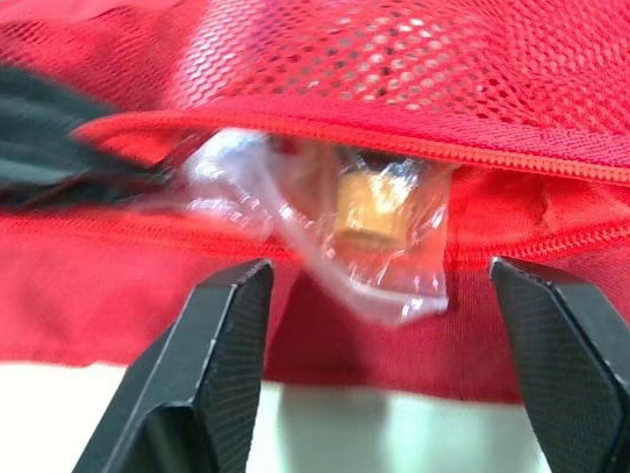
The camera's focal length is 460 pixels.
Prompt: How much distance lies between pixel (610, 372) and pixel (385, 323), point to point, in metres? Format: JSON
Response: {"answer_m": 0.054}

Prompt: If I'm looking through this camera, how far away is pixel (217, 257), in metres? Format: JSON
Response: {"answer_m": 0.118}

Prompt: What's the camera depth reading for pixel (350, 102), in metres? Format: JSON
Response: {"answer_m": 0.100}

